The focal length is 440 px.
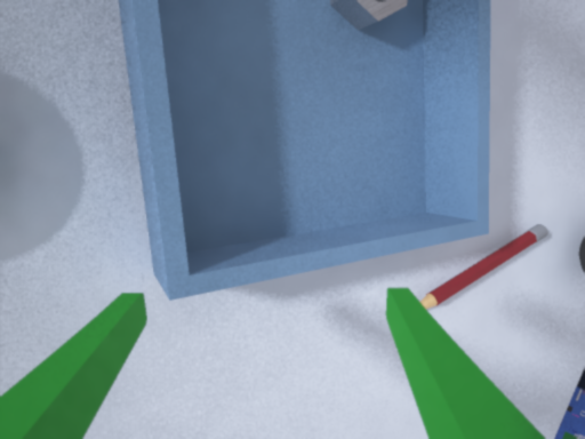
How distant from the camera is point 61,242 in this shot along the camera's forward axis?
0.576ft

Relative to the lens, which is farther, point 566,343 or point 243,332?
point 566,343

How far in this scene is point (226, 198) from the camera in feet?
0.65

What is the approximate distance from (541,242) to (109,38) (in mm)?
290

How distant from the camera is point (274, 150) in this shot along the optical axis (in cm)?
20.6

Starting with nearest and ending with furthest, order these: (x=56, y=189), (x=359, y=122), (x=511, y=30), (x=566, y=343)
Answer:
1. (x=56, y=189)
2. (x=359, y=122)
3. (x=511, y=30)
4. (x=566, y=343)

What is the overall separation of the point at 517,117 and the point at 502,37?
0.05 metres

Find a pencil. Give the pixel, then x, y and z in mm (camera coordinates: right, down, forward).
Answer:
[483,266], at (117, 29, 269)

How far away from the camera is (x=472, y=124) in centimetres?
21.3

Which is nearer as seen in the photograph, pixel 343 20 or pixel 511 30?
pixel 343 20

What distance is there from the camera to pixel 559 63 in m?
0.29

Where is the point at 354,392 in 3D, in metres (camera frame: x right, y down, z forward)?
(0.035, 0.098, 0.250)

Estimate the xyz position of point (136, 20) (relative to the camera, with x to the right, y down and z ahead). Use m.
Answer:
(-0.050, -0.064, 0.141)

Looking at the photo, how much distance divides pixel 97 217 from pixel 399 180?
152 mm

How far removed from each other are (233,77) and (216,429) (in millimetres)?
167

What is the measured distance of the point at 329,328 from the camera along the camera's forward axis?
236 millimetres

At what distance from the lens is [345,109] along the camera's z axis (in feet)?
0.72

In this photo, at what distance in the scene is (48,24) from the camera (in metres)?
0.16
